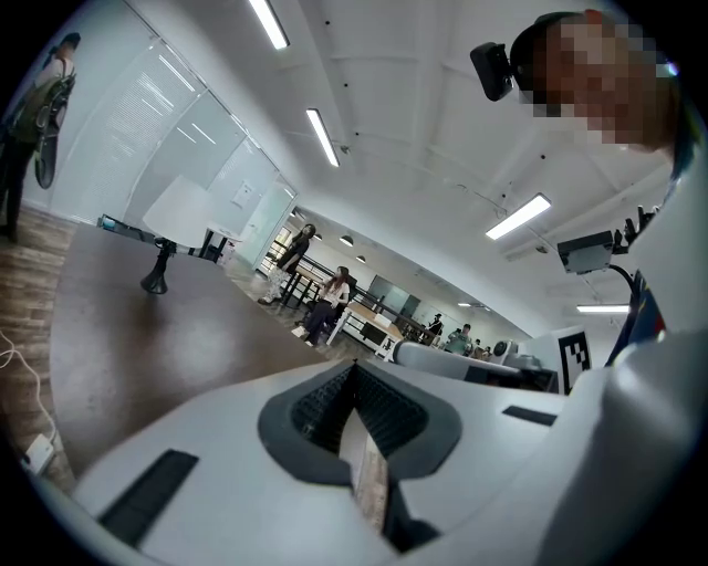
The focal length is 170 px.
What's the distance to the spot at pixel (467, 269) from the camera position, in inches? 130.9 in
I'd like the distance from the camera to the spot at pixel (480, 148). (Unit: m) 1.687 m
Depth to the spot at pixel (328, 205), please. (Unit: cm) 400.2 cm
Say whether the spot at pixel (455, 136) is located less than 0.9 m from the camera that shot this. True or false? false
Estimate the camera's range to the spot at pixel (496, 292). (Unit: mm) 3164 mm
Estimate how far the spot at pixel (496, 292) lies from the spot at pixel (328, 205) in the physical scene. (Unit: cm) 457.6 cm
